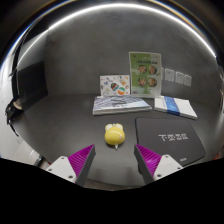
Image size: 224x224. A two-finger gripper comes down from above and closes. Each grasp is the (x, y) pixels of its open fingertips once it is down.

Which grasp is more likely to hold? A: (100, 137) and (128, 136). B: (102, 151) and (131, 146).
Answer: A

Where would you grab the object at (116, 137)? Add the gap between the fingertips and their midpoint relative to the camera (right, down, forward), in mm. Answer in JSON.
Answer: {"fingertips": [[102, 135], [126, 134]], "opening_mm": 80, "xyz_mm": [8, 77, 279]}

